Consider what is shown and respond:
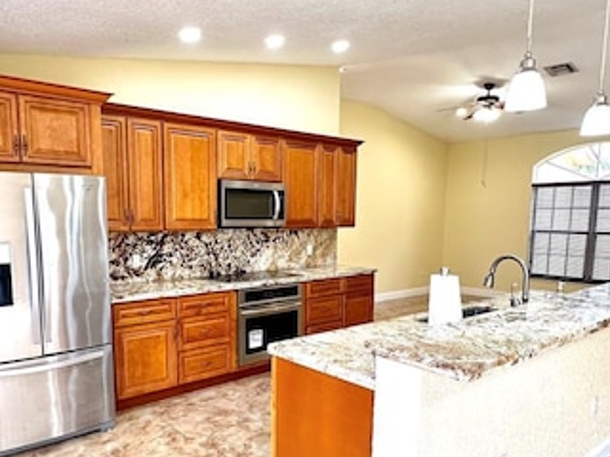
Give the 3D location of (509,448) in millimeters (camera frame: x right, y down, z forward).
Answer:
(877, 961, 2158)

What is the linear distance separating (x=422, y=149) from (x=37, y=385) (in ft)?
23.7

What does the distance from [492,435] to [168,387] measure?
2.60 m

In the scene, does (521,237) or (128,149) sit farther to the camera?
(521,237)

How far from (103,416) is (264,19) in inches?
114

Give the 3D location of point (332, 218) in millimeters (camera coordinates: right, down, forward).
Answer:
(273, -75, 5492)

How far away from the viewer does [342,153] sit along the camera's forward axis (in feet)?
18.1

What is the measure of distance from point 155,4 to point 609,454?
3859 millimetres

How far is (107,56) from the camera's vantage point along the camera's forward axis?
162 inches

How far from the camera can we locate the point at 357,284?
5.26m

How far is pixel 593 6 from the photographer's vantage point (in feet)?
13.2

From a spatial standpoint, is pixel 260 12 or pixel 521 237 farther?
pixel 521 237

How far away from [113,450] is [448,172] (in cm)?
777

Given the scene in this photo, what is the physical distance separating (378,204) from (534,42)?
11.1 ft

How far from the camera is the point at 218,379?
421cm

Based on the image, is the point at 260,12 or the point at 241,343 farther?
the point at 241,343

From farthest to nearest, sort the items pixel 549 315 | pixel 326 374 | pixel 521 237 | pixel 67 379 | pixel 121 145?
pixel 521 237
pixel 121 145
pixel 67 379
pixel 549 315
pixel 326 374

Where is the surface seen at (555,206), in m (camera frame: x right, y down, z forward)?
(3.88, -0.28, 8.28)

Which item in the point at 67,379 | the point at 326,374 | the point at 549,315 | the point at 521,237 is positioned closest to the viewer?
the point at 326,374

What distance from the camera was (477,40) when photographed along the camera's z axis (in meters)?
4.70

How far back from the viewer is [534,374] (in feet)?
7.41

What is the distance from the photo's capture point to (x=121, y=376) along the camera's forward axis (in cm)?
352

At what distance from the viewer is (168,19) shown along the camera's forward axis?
134 inches
